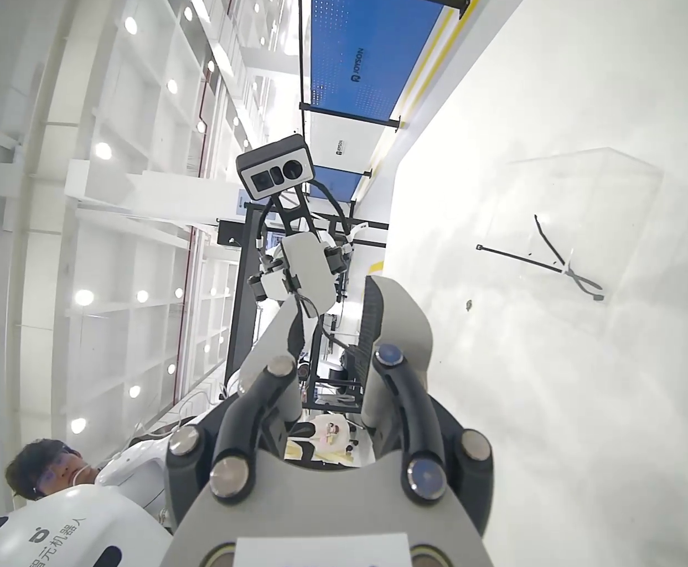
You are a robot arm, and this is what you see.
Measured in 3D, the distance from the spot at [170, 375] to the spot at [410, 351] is 4.9 meters.
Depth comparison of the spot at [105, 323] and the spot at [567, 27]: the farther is the spot at [105, 323].
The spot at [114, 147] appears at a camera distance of 2.3 meters.
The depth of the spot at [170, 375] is 4.0 meters.
